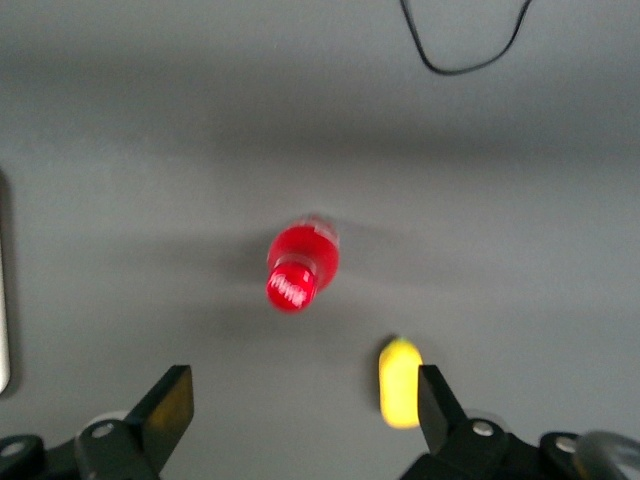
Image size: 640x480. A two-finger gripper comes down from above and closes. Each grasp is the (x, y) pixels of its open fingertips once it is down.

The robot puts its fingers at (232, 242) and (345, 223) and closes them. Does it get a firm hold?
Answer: No

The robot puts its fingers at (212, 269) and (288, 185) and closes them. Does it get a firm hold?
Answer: No

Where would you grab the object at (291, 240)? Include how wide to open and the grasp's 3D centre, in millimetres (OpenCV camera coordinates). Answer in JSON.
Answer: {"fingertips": [[261, 251], [336, 280]], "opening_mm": 49, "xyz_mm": [-15, 15, 232]}

